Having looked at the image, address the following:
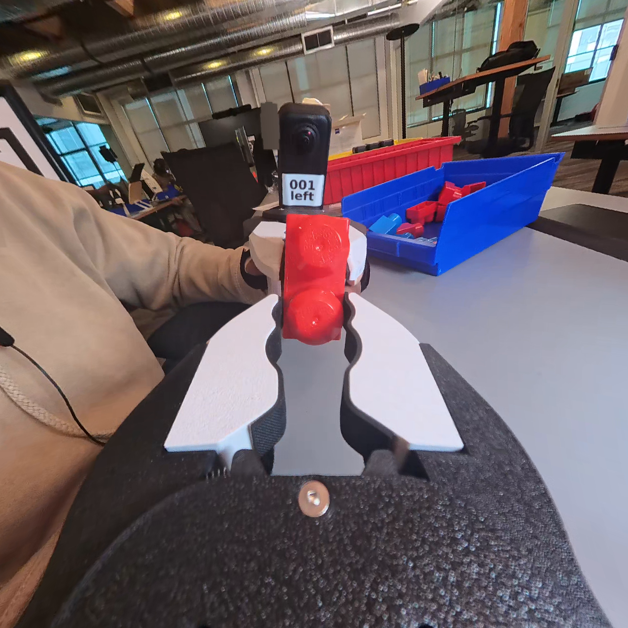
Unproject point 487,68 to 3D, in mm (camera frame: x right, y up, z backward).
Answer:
(1633, 2308, -2474)

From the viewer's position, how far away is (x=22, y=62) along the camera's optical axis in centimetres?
367.0

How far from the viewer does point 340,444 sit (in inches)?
7.90

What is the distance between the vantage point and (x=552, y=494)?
151 mm

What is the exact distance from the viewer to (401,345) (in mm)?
93

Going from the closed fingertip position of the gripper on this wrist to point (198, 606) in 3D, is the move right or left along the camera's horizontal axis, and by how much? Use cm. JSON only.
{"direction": "left", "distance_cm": 1.6}

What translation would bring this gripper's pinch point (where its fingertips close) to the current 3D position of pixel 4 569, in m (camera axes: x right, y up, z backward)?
(-0.195, -0.169, -0.021)

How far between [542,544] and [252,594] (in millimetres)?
50

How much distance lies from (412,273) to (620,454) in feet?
0.934

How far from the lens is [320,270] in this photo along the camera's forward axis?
121 millimetres

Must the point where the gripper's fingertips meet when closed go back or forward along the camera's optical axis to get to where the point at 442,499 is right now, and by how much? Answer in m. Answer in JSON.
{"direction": "back", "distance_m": 0.095}

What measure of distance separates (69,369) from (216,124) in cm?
612.1

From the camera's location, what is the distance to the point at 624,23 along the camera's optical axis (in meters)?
3.102

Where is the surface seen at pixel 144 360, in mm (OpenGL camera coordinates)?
(-201, -55, -312)

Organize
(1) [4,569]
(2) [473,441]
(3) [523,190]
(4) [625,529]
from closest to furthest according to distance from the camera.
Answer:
(2) [473,441]
(4) [625,529]
(1) [4,569]
(3) [523,190]

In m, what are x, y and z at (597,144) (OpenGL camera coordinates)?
(1.662, 0.993, -1.543)

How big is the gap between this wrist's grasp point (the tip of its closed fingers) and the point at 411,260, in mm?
301

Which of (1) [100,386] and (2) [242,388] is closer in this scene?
(2) [242,388]

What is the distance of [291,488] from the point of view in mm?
51

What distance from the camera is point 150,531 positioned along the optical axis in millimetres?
45

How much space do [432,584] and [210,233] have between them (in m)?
1.266

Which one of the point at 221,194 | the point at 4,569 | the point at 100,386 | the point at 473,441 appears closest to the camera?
the point at 473,441

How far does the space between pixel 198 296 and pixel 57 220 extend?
17.8 cm

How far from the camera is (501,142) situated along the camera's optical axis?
280.0 centimetres

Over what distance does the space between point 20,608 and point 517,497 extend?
271 millimetres

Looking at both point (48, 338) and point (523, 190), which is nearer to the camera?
point (48, 338)

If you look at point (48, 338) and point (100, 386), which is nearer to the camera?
point (48, 338)
